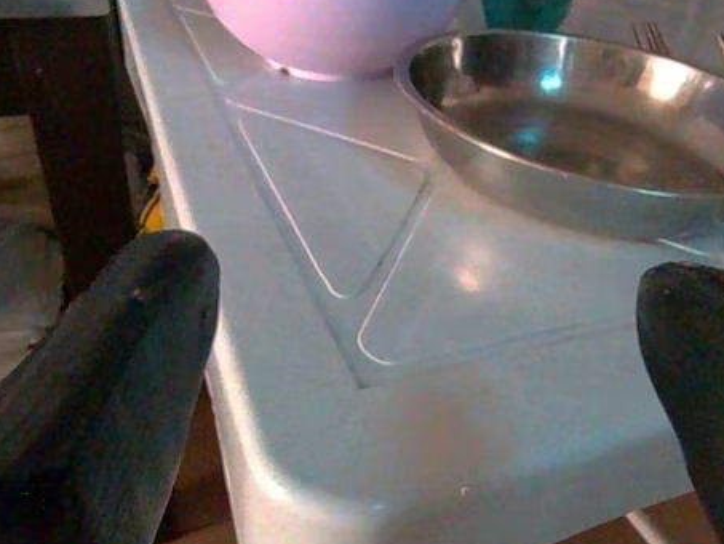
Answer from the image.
* **greater camera distance (the point at (186, 119), the point at (385, 221)):** the point at (186, 119)
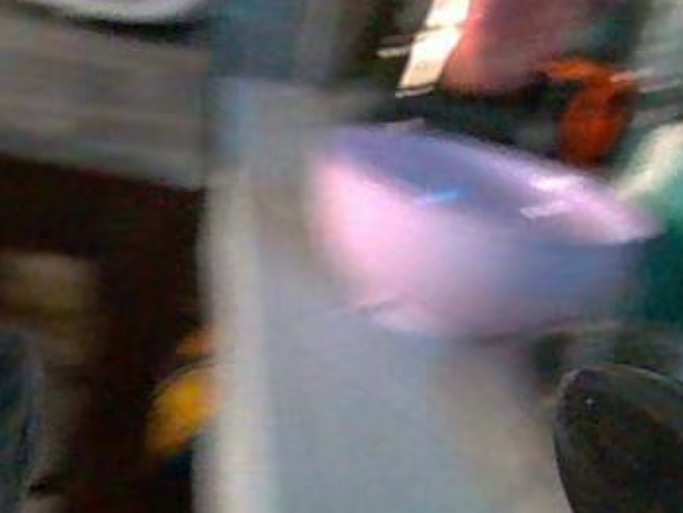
* **greater camera distance (the point at (345, 508), the point at (599, 329)):** the point at (599, 329)
